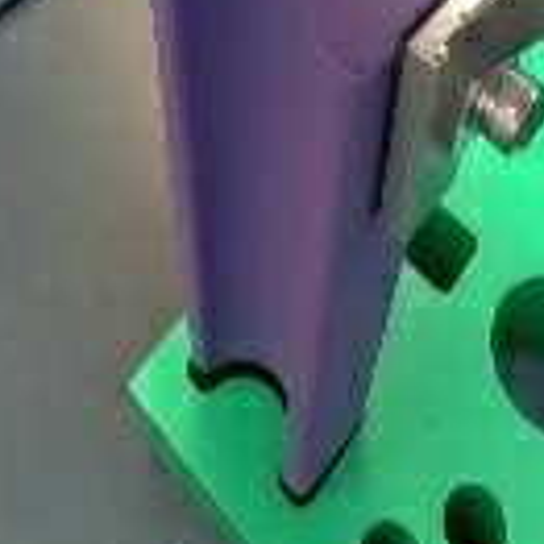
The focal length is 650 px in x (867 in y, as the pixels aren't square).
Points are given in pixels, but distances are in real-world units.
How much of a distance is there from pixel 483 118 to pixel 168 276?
0.239m

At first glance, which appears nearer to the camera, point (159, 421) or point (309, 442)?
point (309, 442)

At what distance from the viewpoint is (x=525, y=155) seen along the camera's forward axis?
290mm

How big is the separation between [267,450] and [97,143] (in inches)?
7.27

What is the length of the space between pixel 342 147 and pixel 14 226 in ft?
0.894

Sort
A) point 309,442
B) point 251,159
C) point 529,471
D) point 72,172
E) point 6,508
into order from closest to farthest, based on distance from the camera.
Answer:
point 251,159, point 309,442, point 529,471, point 6,508, point 72,172

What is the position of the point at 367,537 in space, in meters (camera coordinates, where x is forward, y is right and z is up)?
(0.234, 0.034, -0.070)

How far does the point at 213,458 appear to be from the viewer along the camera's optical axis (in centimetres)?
24.1

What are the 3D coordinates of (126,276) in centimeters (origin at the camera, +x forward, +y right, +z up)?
(32.9, -7.3, -0.1)

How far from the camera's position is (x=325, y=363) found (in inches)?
6.46

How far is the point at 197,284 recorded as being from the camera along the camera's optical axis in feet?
0.651

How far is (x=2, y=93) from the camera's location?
0.376 m

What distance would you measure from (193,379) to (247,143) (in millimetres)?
110

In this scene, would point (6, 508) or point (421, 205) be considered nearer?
point (421, 205)

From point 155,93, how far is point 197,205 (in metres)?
0.213

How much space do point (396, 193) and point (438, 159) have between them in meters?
0.011

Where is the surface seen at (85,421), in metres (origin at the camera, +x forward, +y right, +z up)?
(0.300, -0.086, -0.051)

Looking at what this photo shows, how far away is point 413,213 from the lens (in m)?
0.128

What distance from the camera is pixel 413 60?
4.05 inches

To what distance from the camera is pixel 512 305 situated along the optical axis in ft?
0.905

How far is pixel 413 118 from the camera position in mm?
110

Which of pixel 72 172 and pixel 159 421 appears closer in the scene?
pixel 159 421

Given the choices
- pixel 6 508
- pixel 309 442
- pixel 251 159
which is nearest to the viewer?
pixel 251 159
